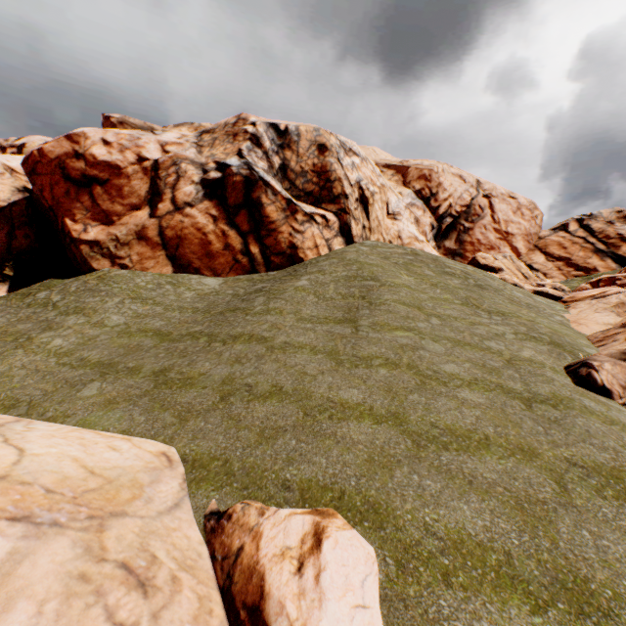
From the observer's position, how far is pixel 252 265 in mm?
25875

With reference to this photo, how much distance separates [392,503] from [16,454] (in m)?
7.31

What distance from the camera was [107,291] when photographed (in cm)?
2045

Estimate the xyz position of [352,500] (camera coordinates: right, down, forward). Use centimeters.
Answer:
(81, 385, 644)

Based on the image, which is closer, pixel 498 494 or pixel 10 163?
pixel 498 494

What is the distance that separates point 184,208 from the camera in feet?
79.2

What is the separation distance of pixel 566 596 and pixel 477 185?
185ft

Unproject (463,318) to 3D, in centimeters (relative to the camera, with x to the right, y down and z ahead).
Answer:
(783, 28, 1633)

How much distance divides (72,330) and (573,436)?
2155 cm

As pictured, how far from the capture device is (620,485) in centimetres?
679

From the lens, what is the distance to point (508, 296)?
870 inches

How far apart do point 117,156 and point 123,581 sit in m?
28.5

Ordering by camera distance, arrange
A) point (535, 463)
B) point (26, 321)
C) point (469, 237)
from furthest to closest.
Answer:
point (469, 237) → point (26, 321) → point (535, 463)

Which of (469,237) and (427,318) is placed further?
(469,237)

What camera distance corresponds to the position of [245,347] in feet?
43.7

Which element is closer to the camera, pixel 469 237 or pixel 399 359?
pixel 399 359

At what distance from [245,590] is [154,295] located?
64.4 feet

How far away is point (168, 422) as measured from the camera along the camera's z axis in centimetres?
949

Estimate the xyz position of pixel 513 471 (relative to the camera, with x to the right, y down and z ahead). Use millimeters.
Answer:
(4531, 3600, 7090)

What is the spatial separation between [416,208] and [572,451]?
42.6 meters

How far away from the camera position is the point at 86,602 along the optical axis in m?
4.15

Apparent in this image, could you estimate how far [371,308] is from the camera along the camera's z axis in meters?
16.6

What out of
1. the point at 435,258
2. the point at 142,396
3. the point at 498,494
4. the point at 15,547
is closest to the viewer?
the point at 15,547
